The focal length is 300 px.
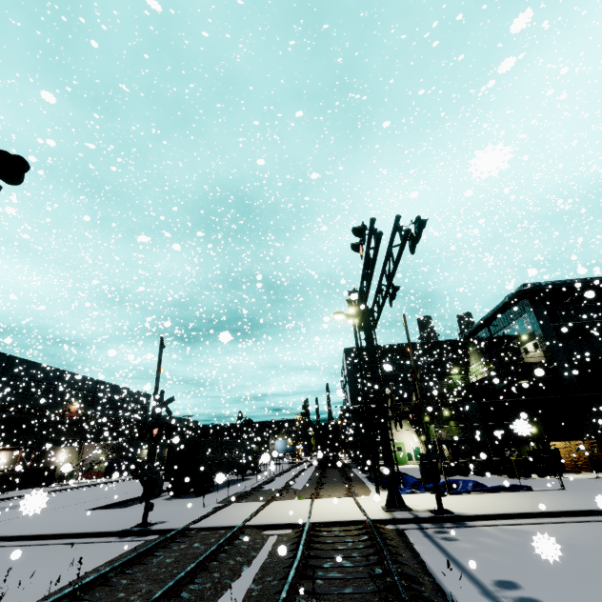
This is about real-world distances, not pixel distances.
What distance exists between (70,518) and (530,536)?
18.8 m

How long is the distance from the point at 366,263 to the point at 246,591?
990cm

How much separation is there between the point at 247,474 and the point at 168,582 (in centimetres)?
3893

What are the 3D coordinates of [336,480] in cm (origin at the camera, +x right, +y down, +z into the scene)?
(277, 1386, 2346)

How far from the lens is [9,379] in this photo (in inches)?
1502

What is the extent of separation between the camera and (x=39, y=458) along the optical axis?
40782mm

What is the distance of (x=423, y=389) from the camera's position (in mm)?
12211

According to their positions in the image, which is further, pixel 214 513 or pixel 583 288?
pixel 583 288

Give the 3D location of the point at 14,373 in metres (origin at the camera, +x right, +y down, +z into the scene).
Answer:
(-36.39, 9.32, 38.80)

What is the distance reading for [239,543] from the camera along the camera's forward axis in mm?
9414

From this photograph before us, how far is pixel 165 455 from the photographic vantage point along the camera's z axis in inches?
2240

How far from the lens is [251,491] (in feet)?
64.3

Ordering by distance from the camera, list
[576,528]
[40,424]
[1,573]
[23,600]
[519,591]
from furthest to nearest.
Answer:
[40,424] > [576,528] > [1,573] > [23,600] > [519,591]

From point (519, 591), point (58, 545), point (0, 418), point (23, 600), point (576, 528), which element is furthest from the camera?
point (0, 418)

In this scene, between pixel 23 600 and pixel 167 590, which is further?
pixel 23 600

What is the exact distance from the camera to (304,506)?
13973 mm

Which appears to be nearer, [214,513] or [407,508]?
[407,508]

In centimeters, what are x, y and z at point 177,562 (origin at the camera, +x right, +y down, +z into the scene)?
(-328, 699, 813)

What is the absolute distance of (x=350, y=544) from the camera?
8.81 m

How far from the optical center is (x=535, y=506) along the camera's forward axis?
36.9ft

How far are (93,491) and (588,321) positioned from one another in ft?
156

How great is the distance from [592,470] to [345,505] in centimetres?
1862

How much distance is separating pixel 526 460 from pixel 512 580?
701 inches
